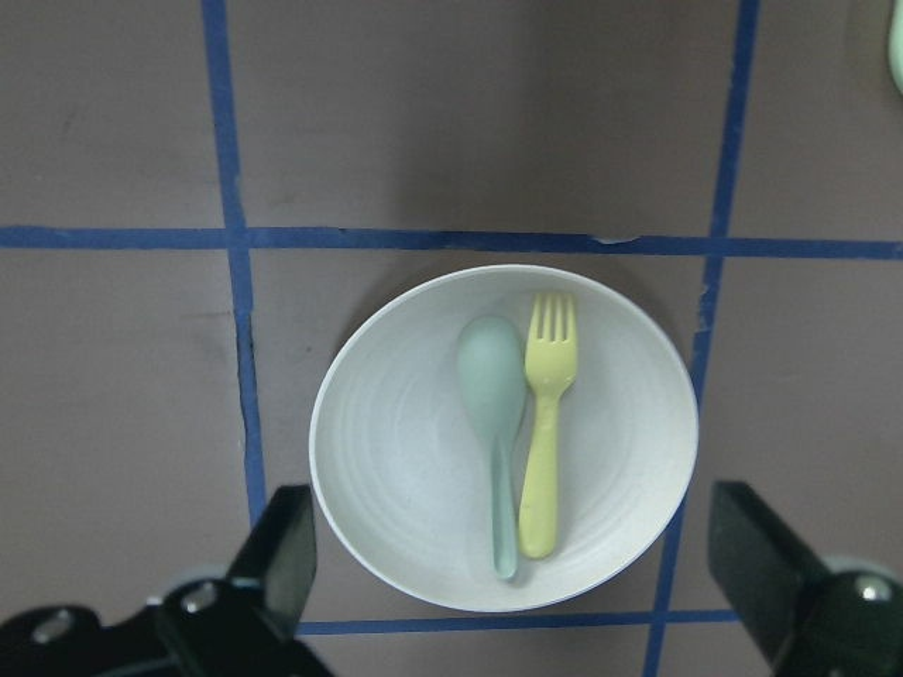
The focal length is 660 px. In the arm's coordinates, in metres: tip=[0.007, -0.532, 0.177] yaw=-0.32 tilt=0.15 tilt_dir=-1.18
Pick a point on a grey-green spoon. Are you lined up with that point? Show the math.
Grey-green spoon: pixel (490, 349)
Spot straight below the gripper: (458, 300)
Gap right in the picture ~ 0.016 m
Gap up in the picture ~ -0.025 m
Picture right, in the arm's axes = (cos(yaw), sin(yaw)) = (cos(-0.32), sin(-0.32)) = (0.949, -0.315)
Picture up, in the arm's axes = (-sin(yaw), cos(yaw)) = (0.315, 0.949)
Move = gap right * picture right + gap up * picture up = 0.016 * (0.949, -0.315) + (-0.025) * (0.315, 0.949) = (0.007, -0.029) m
Goal = tip + move = (0.007, -0.532) + (0.007, -0.029) = (0.014, -0.561) m
Distance to move = sqrt(0.007**2 + (-0.029)**2) = 0.030 m
Lined up (within 0.02 m)? 0.030 >= 0.02, so no
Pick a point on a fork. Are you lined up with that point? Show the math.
Fork: pixel (550, 360)
Spot straight below the gripper: (458, 300)
Gap right in the picture ~ 0.045 m
Gap up in the picture ~ -0.029 m
Picture right, in the arm's axes = (cos(yaw), sin(yaw)) = (cos(-0.32), sin(-0.32)) = (0.949, -0.315)
Picture up, in the arm's axes = (-sin(yaw), cos(yaw)) = (0.315, 0.949)
Move = gap right * picture right + gap up * picture up = 0.045 * (0.949, -0.315) + (-0.029) * (0.315, 0.949) = (0.034, -0.042) m
Goal = tip + move = (0.007, -0.532) + (0.034, -0.042) = (0.041, -0.574) m
Distance to move = sqrt(0.034**2 + (-0.042)**2) = 0.054 m
Lined up (within 0.02 m)? 0.054 >= 0.02, so no
